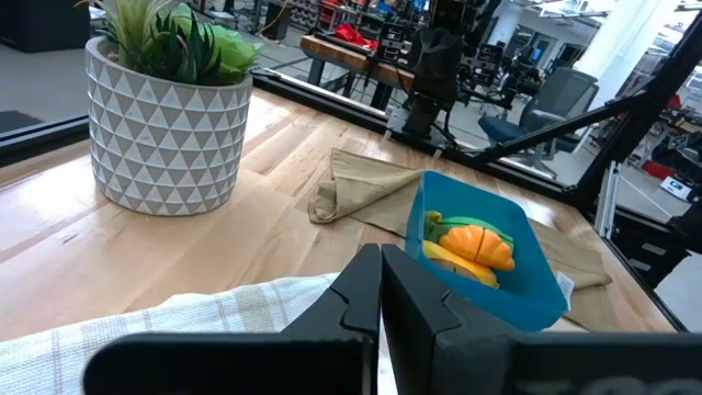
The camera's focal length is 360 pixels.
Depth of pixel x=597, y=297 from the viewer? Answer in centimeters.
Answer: 43.2 centimeters
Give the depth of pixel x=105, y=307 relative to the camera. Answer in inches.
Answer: 9.1 inches
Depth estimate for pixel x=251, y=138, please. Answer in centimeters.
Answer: 51.4 centimeters
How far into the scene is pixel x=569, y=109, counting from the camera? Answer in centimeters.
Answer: 276.7 centimeters
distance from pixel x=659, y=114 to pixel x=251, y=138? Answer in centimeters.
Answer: 69.5 centimeters
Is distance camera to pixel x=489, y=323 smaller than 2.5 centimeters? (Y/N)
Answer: N
